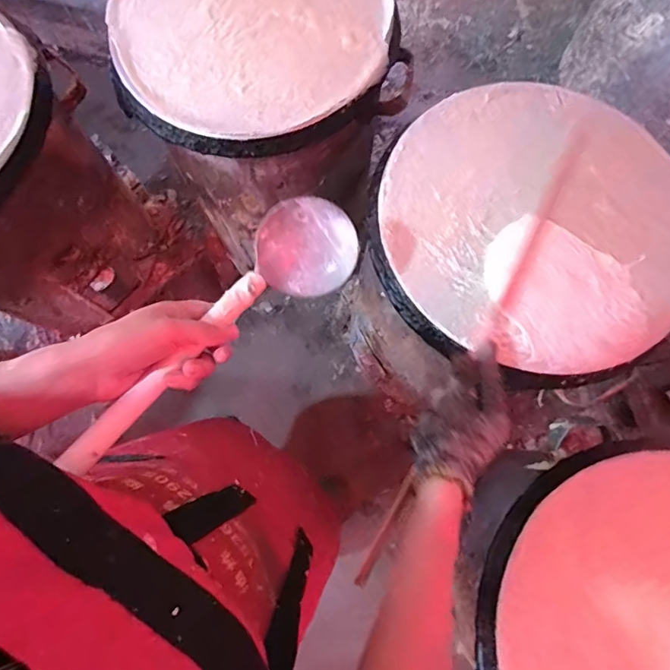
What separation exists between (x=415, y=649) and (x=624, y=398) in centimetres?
105.7

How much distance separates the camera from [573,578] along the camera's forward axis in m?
0.51

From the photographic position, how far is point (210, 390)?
1.32 metres

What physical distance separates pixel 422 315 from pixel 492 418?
0.15m

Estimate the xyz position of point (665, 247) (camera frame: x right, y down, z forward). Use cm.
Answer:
(38.8, -10.4, 58.2)

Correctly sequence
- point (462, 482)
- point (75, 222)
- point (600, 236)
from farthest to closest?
point (75, 222), point (600, 236), point (462, 482)

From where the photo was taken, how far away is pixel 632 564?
51.2cm

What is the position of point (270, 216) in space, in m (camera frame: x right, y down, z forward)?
(-0.059, -0.108, 0.434)

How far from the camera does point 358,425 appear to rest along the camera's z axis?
1369 millimetres

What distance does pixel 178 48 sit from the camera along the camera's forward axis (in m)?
0.60

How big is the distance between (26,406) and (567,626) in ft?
1.74

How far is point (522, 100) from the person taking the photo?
61.6 centimetres

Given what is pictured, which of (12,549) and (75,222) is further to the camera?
(75,222)

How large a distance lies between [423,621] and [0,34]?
814mm

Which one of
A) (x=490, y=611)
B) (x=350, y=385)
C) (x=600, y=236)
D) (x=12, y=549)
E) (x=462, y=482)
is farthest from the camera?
(x=350, y=385)

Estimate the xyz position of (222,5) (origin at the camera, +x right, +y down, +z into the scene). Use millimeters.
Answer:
(-148, -433, 614)

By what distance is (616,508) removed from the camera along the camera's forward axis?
20.55 inches

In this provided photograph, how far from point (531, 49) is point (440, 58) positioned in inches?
8.64

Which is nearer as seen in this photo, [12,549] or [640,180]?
[12,549]

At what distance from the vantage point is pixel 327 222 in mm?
459

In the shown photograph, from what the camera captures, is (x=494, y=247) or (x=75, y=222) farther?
(x=75, y=222)

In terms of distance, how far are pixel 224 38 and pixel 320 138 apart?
0.18 metres

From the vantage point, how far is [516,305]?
0.54 m
